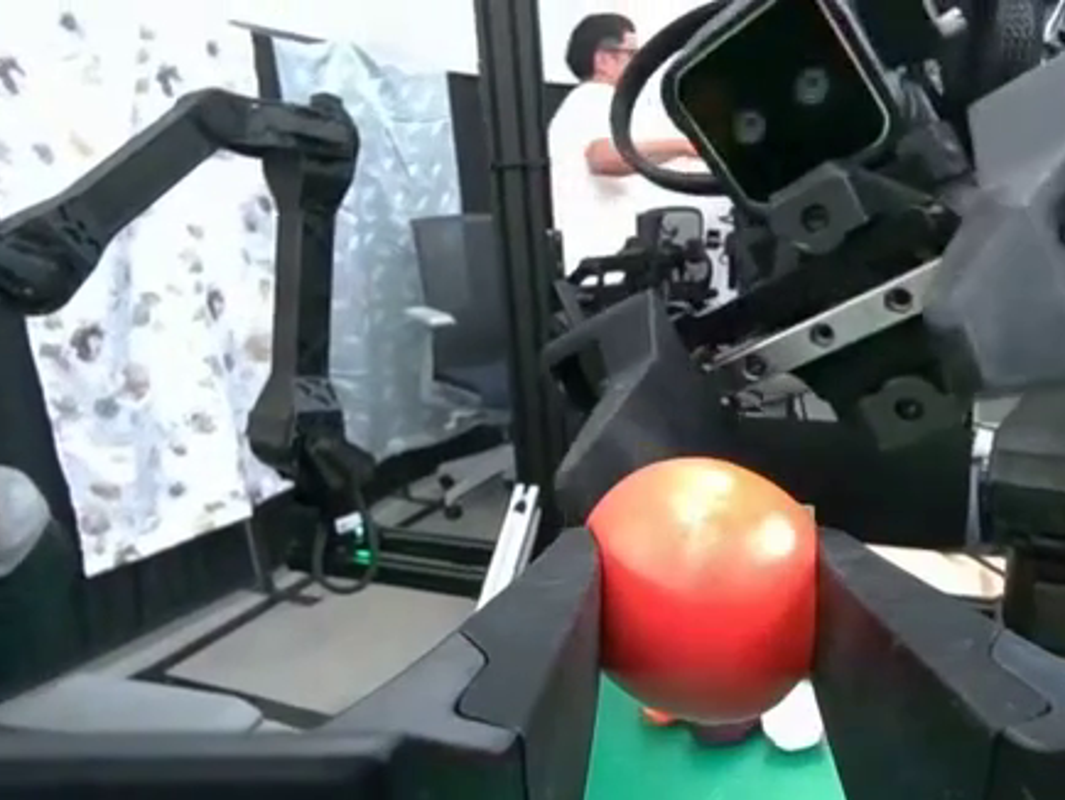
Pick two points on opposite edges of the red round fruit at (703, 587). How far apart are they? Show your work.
Physical size ≈ 3.1 cm
Edges: (703, 457), (703, 720)
Size in the image = 720 - 457 = 263 px
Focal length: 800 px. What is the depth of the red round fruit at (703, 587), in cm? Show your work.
Distance = focal length × physical size / size in the image = 800 × 3.1 / 263 = 9.4 cm
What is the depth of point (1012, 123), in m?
0.14
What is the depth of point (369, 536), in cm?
74.2
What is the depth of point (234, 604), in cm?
249.9
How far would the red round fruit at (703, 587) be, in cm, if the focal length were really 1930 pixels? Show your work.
Distance = focal length × physical size / size in the image = 1930 × 3.1 / 263 = 22.7 cm
